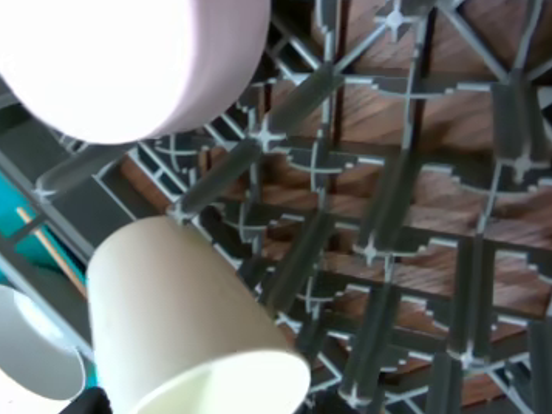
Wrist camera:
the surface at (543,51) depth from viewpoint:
20.9 centimetres.
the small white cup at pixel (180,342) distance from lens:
15.8 centimetres.
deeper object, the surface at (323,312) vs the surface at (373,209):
The surface at (323,312).
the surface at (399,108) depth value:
24.3 centimetres.
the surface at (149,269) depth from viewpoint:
18.5 centimetres.
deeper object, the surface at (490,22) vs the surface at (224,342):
The surface at (490,22).
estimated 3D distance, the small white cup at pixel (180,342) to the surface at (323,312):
16.5 centimetres.
